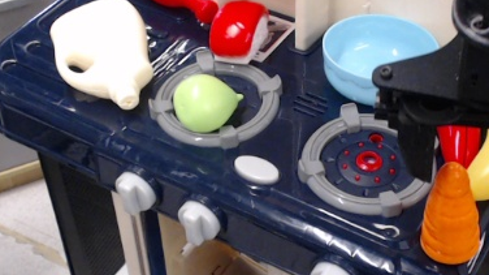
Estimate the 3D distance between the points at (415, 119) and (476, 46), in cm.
6.0
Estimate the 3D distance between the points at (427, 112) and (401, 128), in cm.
1.4
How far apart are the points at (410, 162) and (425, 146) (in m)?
0.02
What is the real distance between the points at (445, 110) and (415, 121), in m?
0.02
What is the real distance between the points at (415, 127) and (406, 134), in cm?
0.7
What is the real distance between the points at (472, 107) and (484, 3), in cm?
5.6
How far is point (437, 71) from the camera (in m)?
0.35
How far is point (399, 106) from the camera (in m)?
0.36
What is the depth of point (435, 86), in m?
0.34
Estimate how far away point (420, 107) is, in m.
0.35
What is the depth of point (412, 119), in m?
0.35
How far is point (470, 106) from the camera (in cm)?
33.8
